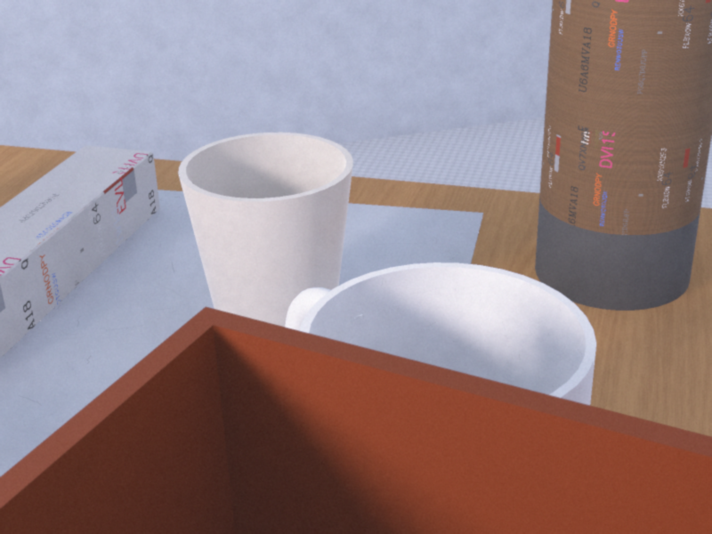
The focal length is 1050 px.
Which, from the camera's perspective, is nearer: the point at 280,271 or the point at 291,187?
the point at 280,271

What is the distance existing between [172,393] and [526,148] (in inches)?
110.45

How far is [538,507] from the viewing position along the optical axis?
241 millimetres

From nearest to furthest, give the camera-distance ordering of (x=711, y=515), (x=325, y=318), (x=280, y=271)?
(x=711, y=515), (x=325, y=318), (x=280, y=271)

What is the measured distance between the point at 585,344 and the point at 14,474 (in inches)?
6.76

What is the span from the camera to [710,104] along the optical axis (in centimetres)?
46.0

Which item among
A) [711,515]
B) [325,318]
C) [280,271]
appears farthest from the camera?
[280,271]

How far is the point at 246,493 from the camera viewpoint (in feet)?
0.939

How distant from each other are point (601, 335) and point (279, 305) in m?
0.148

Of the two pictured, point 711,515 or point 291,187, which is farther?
point 291,187

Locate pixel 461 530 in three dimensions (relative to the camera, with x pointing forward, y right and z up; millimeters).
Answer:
(255, 26, -64)

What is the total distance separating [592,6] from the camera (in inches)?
17.18

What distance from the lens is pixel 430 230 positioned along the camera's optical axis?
22.47 inches

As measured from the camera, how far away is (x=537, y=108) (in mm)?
3173

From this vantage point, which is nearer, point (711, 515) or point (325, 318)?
point (711, 515)

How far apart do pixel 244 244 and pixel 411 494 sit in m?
0.191

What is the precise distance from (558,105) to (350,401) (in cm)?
25.9

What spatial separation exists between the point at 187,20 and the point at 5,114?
0.536 meters

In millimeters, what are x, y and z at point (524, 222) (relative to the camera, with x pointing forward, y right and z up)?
(578, 93, 24)

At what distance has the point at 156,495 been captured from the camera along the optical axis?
0.837 ft

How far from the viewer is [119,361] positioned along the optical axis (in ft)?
1.528

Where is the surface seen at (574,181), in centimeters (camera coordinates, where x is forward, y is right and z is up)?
(47.6, 9.9, 3.9)

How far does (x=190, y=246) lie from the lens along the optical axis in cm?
56.2
